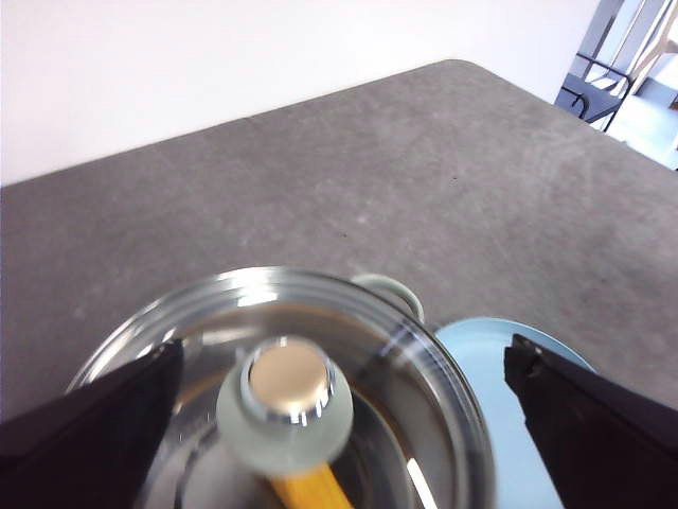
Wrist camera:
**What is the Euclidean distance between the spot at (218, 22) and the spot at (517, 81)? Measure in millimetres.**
980

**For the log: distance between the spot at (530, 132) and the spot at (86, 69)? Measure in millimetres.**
697

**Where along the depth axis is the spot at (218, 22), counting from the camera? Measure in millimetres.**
654

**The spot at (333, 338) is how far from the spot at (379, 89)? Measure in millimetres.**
675

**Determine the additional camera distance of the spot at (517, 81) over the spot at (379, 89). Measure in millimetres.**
445

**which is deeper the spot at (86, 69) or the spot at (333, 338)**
spot at (86, 69)

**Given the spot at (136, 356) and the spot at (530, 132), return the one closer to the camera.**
spot at (136, 356)

